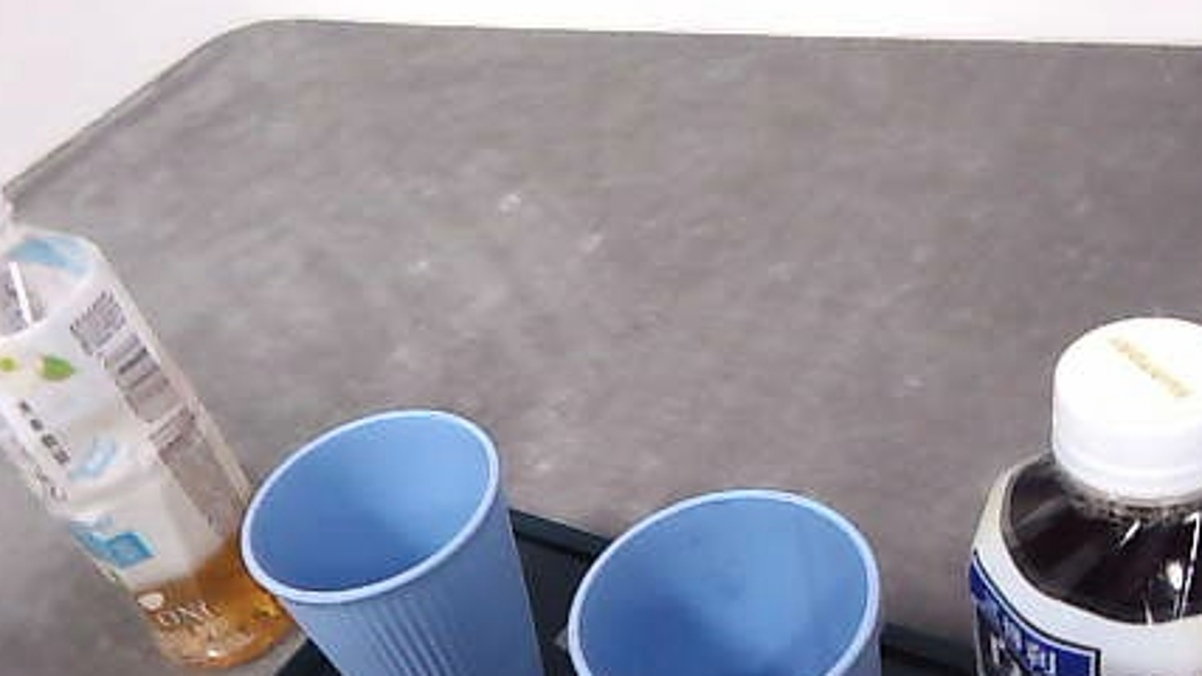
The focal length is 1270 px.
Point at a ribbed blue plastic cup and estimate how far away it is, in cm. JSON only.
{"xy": [727, 621], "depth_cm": 37.8}
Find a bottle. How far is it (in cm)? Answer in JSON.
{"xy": [38, 333], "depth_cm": 40.3}
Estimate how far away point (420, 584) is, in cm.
37.0
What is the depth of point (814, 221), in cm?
63.4
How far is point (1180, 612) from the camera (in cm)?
21.3
